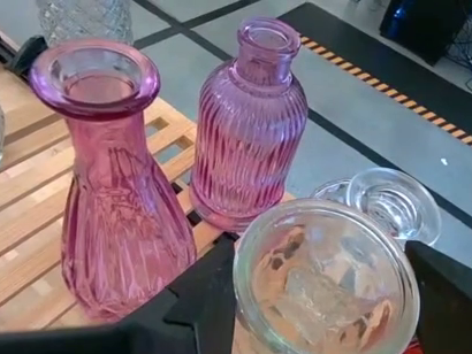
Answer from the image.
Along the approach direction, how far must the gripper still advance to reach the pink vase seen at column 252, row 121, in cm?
10.6 centimeters
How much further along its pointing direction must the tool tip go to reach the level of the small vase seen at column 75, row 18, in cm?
16.4 centimeters
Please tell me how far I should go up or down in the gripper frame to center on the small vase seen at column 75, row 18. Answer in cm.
8.5 centimeters up
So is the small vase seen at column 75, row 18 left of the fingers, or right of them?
Left
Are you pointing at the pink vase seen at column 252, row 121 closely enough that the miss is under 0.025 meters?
Nope
